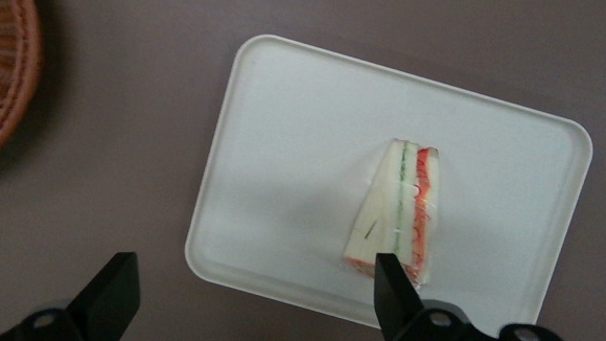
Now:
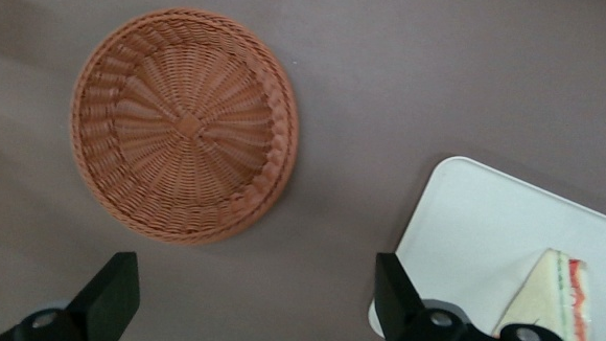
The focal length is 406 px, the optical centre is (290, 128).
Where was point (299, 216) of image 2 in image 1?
[85, 140]
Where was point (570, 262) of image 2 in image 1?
[420, 151]
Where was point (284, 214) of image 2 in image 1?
[67, 141]
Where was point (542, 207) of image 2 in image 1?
[380, 88]
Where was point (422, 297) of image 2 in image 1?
[251, 222]
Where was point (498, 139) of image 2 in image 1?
[315, 9]
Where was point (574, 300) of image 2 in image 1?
[417, 191]
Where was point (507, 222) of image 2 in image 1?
[340, 112]
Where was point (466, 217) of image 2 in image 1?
[289, 112]
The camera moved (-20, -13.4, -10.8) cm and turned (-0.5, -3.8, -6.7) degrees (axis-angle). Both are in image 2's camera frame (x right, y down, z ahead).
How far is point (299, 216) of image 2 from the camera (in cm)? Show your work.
In image 1: (85, 140)
Lens distortion: small
Without the rotation = (85, 140) rotated by (0.5, 3.8, 6.7) degrees = (118, 114)
Parallax in x = 118 - 299 = -181 px
Pixels from centre = 118 - 290 = -172 px
Depth = (focal length * move right - pixels from centre * move ahead) / parallax = (406 * (-20) - (-172) * (-10.8)) / (-181) = (-8120 - 1857.6) / (-181) = -9977.6 / (-181) = 55.1 cm
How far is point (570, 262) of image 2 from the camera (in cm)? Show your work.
In image 1: (420, 151)
Lens distortion: small
Without the rotation = (420, 151) rotated by (0.5, 3.8, 6.7) degrees = (447, 165)
Parallax in x = 447 - 570 = -123 px
Pixels from centre = 447 - 290 = 157 px
Depth = (focal length * move right - pixels from centre * move ahead) / parallax = (406 * (-20) - 157 * (-10.8)) / (-123) = (-8120 - (-1695.6)) / (-123) = -6424.4 / (-123) = 52.2 cm
